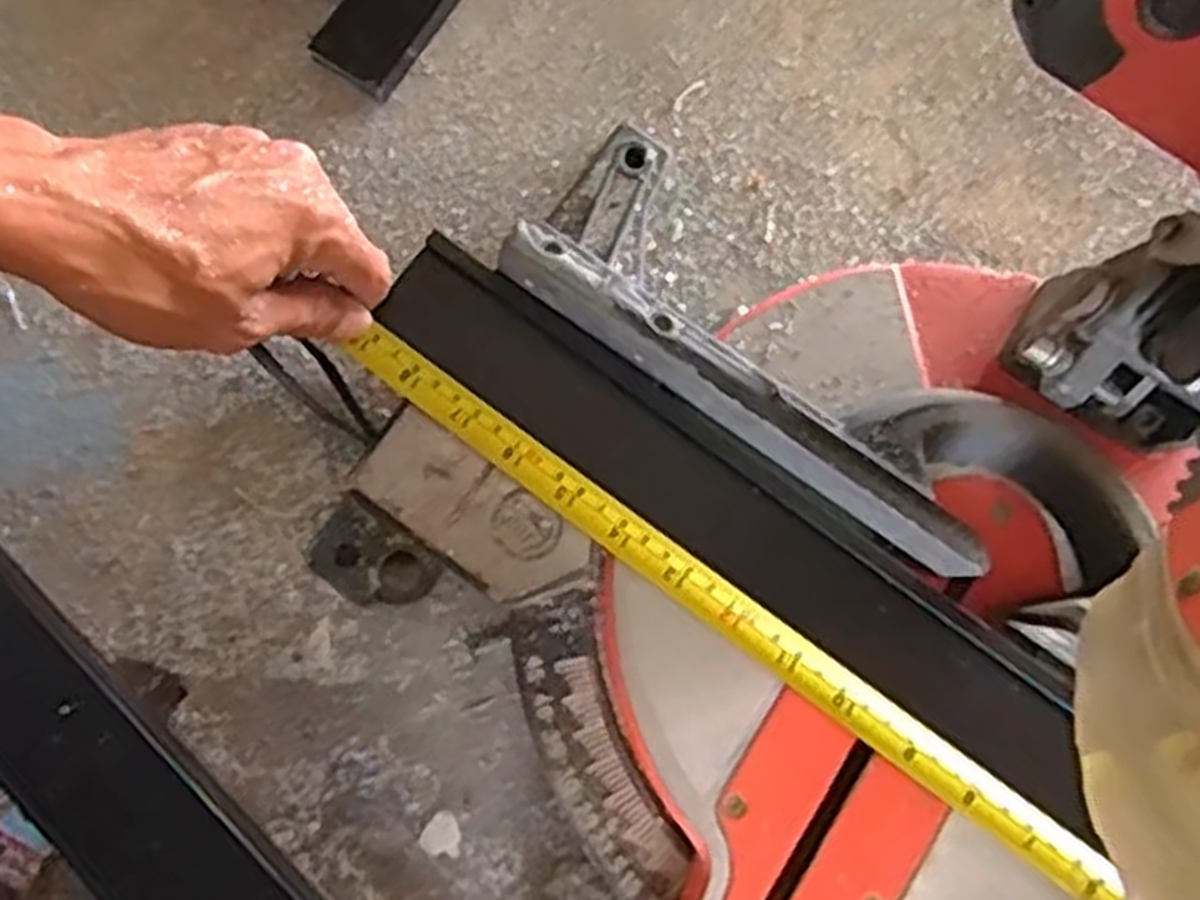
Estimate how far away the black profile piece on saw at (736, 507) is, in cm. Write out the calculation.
Endpoints: (402, 272), (1078, 766)
Real size ≈ 32.1 cm
Size in pixels = √((1078 - 402)² + (766 - 272)²) = 837 px
Focal length ≈ 1080 px
Depth = focal length · real size / size in pixels = 1080 · 32.1 / 837 = 41.4 cm
